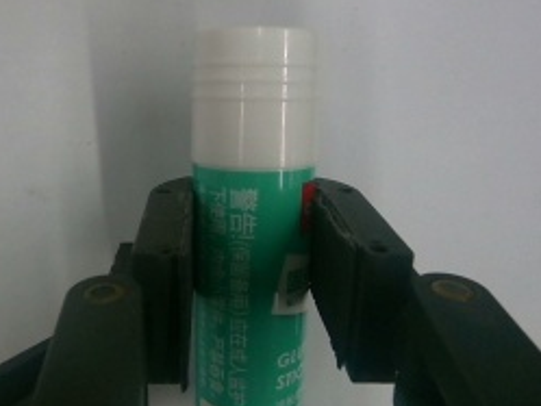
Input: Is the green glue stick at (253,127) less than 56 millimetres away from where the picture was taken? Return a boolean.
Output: False
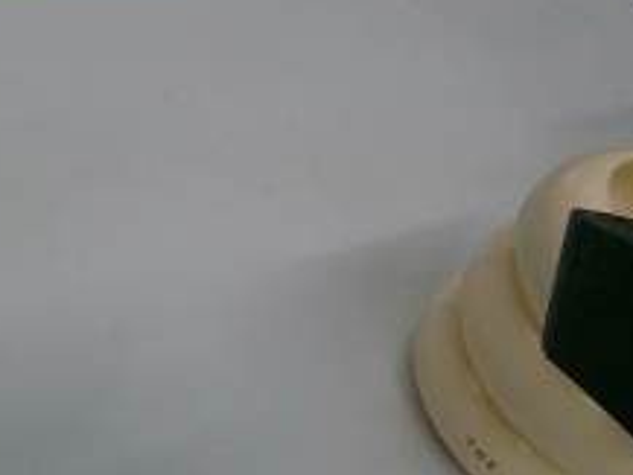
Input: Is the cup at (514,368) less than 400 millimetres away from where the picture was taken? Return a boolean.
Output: True
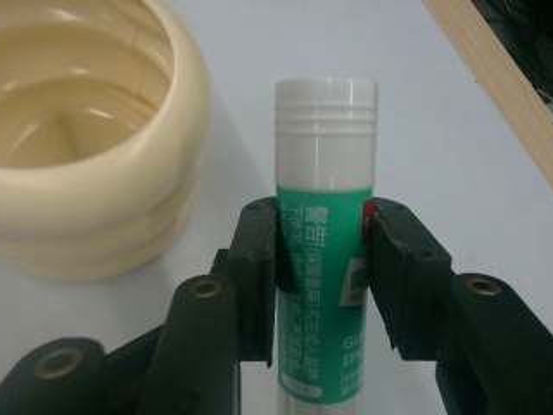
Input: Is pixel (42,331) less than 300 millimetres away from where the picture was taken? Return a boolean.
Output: True
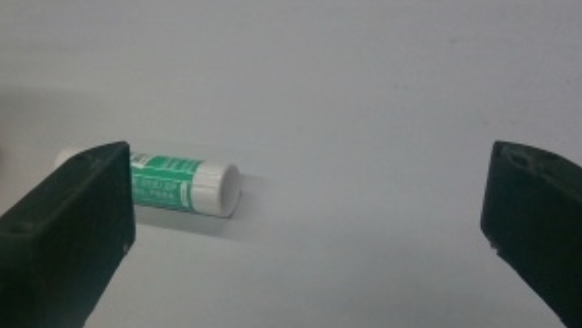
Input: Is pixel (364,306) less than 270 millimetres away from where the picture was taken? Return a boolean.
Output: True
